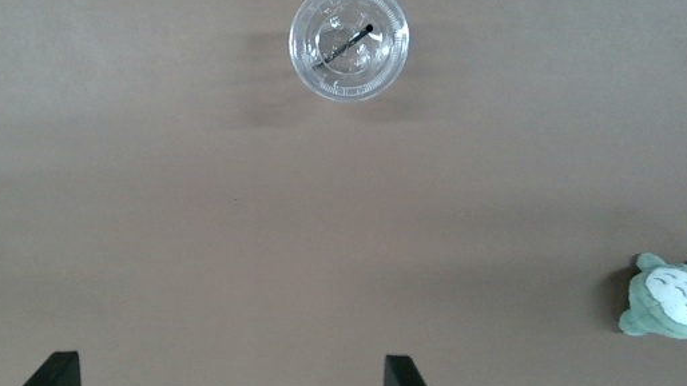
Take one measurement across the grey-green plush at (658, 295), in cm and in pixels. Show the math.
Real size ≈ 8.1 cm
Edge pixels: (656, 334), (661, 260)
Apparent size = sqrt((661 - 656)^2 + (334 - 260)^2) = 74 px
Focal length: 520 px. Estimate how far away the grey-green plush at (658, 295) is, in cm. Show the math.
Distance = focal length * real size / apparent size = 520 * 8.1 / 74 = 56.9 cm
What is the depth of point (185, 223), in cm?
60.3
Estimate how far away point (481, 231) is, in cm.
58.4
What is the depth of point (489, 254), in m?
0.59
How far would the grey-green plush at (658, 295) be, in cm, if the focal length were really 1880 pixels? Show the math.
Distance = focal length * real size / apparent size = 1880 * 8.1 / 74 = 205.8 cm
